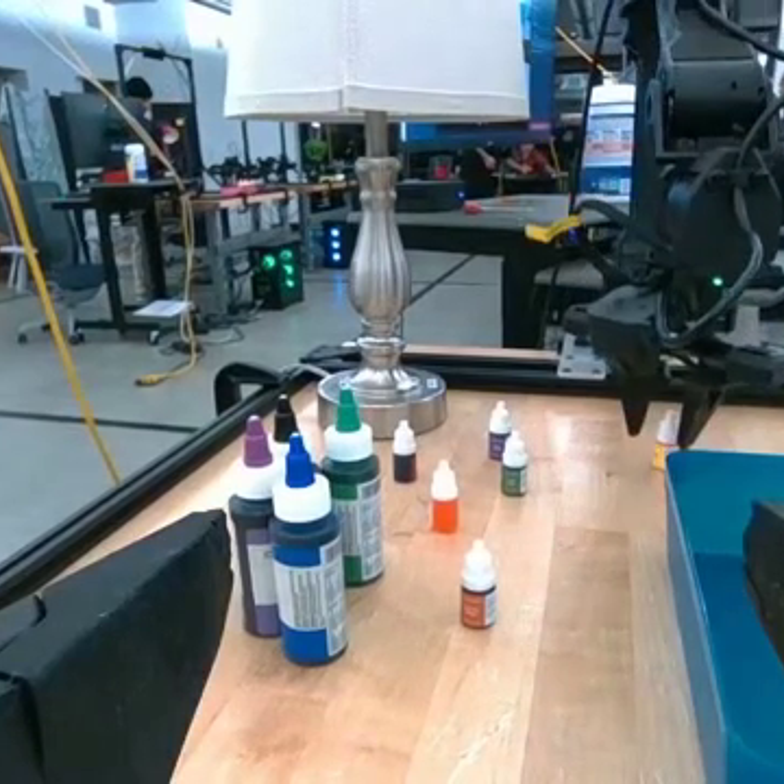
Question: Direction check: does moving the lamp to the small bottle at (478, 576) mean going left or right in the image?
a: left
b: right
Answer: b

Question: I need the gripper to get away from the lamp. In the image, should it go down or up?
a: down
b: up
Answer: a

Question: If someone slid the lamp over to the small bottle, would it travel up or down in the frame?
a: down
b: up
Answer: a

